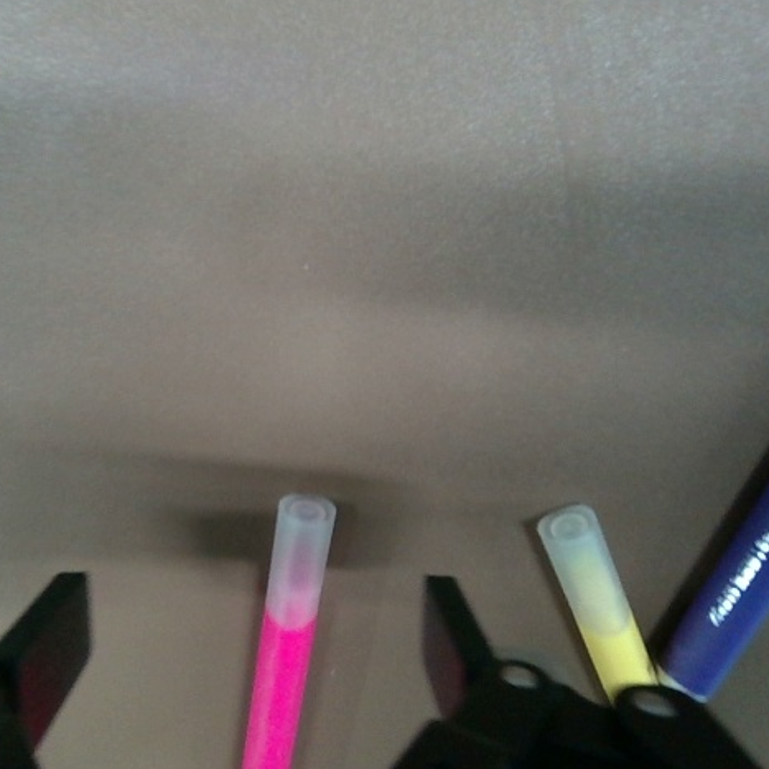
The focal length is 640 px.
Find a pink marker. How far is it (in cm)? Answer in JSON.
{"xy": [290, 659], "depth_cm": 19.1}
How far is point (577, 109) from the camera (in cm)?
14.2
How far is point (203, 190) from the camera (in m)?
0.151
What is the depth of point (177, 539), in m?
0.190
